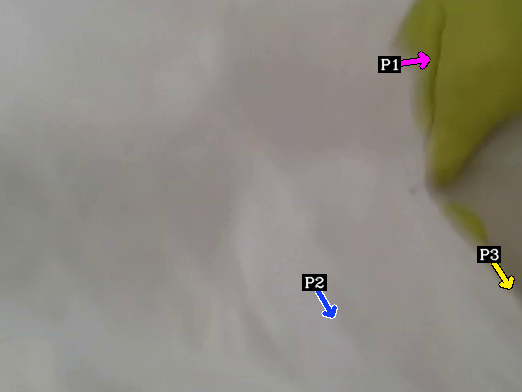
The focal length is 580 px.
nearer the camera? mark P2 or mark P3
Mark P3.

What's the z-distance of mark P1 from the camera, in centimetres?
22.2 cm.

